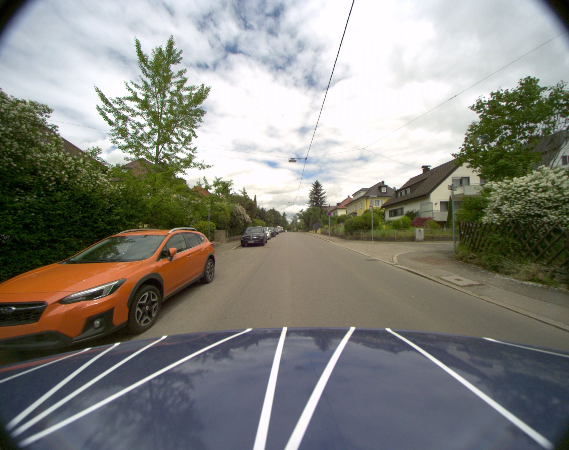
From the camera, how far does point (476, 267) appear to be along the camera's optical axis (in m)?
6.30

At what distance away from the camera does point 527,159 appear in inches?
261

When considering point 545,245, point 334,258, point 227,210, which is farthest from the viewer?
point 227,210

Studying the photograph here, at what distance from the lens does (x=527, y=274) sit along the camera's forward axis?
4.81 metres

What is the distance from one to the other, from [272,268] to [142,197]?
635 cm

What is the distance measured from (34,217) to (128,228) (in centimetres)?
228

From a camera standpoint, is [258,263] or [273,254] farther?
[273,254]

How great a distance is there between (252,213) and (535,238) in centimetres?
2379

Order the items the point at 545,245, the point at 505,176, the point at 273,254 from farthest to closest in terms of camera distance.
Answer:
the point at 273,254, the point at 505,176, the point at 545,245

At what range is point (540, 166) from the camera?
259 inches

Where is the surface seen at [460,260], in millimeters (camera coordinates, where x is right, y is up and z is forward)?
(6290, -1274, 7085)

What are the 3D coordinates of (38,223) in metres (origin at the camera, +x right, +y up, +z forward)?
(-5.67, 0.03, 4.67)

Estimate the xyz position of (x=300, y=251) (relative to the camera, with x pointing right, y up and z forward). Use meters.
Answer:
(1.12, -1.83, 14.07)

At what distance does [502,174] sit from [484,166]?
664 mm

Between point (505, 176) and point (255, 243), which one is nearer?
point (505, 176)

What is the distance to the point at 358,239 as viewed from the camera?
18.8 metres

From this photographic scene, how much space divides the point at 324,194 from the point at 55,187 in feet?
247

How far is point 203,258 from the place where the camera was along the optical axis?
545 cm

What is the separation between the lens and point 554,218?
188 inches

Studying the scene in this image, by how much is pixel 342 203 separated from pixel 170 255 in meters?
64.4

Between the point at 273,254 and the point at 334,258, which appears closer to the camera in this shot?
the point at 334,258

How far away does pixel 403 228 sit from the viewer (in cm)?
1811

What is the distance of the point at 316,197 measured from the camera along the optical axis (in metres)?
76.7
